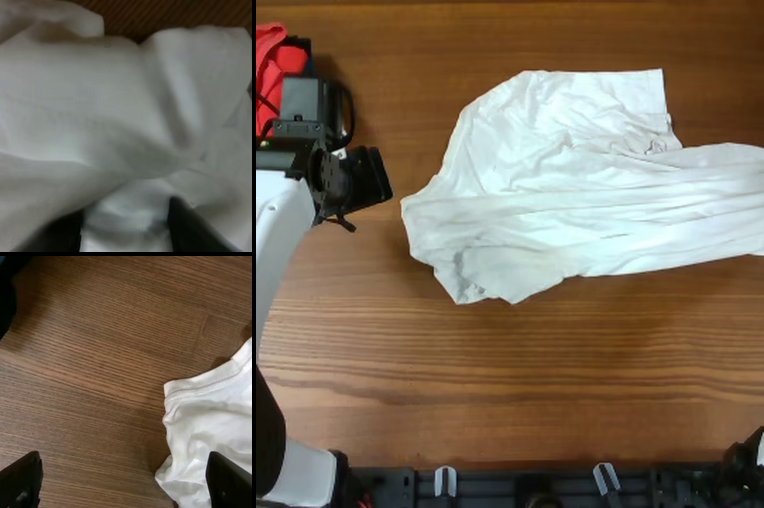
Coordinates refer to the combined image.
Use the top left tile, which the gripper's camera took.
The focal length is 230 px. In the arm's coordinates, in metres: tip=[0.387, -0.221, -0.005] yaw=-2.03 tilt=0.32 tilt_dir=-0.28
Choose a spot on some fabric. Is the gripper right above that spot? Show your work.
Fabric: pixel (97, 98)
Where the gripper would land: (129, 208)
Offset right in the image ≈ -0.009 m
Offset up in the image ≈ 0.046 m
Image right, in the arm's axes = (cos(yaw), sin(yaw)) = (cos(-2.03), sin(-2.03)) = (-0.443, -0.896)
Image up, in the arm's axes = (-sin(yaw), cos(yaw)) = (0.896, -0.443)
Move = offset right × image right + offset up × image up = -0.009 × (-0.443, -0.896) + 0.046 × (0.896, -0.443) = (0.045, -0.012) m
Goal = tip + move = (0.387, -0.221) + (0.045, -0.012) = (0.432, -0.233) m
Distance to move = √(0.045² + (-0.012)²) = 0.047 m
Lined up (within 0.02 m)? 0.047 ≥ 0.02, so no
